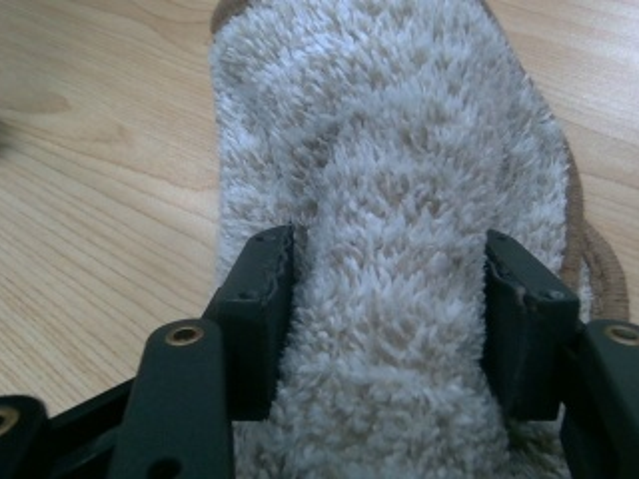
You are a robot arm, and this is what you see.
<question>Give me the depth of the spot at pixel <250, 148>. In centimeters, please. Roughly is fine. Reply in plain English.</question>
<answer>The depth of the spot at pixel <250, 148> is 11 cm.</answer>
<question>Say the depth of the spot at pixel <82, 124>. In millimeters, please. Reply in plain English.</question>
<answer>The depth of the spot at pixel <82, 124> is 174 mm.</answer>
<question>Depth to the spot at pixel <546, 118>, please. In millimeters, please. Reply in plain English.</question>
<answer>The spot at pixel <546, 118> appears at a camera distance of 105 mm.</answer>
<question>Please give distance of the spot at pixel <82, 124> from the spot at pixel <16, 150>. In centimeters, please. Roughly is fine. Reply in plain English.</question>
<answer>Taking depth into account, the spot at pixel <82, 124> and the spot at pixel <16, 150> are 3 cm apart.</answer>
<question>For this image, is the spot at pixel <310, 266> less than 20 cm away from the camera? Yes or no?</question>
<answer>Yes</answer>
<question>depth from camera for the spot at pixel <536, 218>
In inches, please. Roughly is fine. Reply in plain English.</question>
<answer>The estimated depth of the spot at pixel <536, 218> from the camera is 4 in.</answer>
